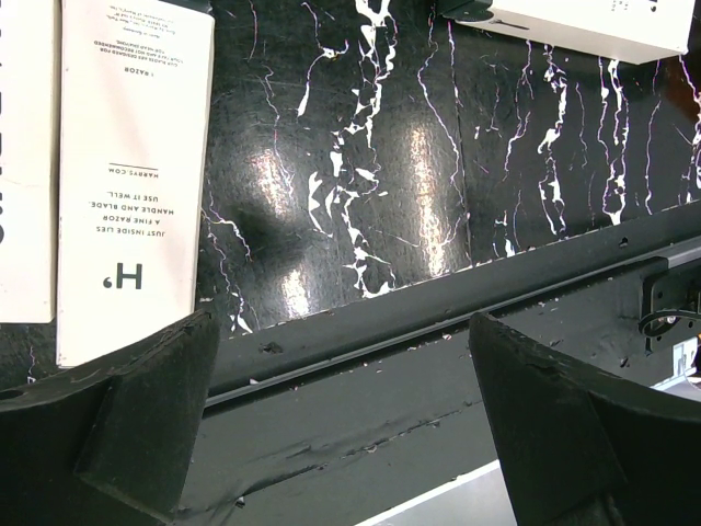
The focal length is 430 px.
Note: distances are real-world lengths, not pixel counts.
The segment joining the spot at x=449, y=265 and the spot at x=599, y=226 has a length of 0.138 m.
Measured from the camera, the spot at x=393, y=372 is 0.292 m away.
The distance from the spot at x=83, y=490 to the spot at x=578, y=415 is 0.090 m.
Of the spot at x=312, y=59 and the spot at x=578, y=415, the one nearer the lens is the spot at x=578, y=415.
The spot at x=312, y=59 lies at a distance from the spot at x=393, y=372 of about 0.202 m.
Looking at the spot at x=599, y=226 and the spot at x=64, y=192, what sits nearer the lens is the spot at x=64, y=192.
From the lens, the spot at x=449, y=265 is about 0.294 m away.
